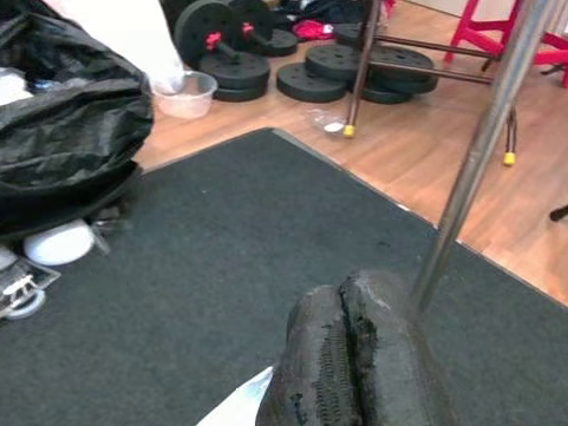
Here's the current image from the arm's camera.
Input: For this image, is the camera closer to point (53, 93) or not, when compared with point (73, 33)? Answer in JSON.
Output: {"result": true}
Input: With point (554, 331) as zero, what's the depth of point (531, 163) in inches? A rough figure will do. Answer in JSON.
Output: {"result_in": 17}
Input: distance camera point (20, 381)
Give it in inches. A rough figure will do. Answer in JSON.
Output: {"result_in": 24}
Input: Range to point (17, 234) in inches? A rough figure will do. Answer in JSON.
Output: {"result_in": 28}
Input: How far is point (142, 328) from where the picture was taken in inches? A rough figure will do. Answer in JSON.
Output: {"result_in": 27}
